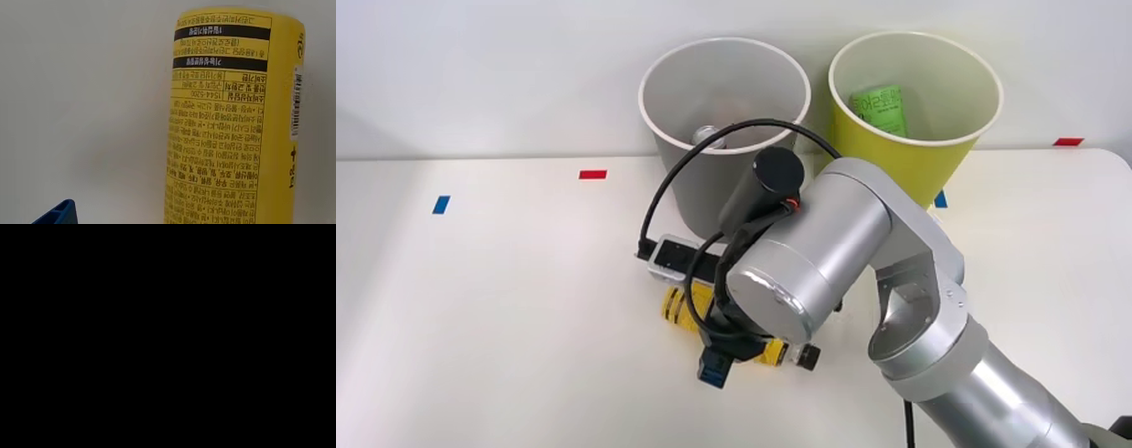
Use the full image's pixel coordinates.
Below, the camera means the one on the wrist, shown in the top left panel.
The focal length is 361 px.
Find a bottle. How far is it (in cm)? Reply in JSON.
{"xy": [231, 202], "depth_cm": 14.9}
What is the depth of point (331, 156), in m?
0.22
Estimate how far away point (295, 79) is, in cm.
15.9
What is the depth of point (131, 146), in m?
0.21
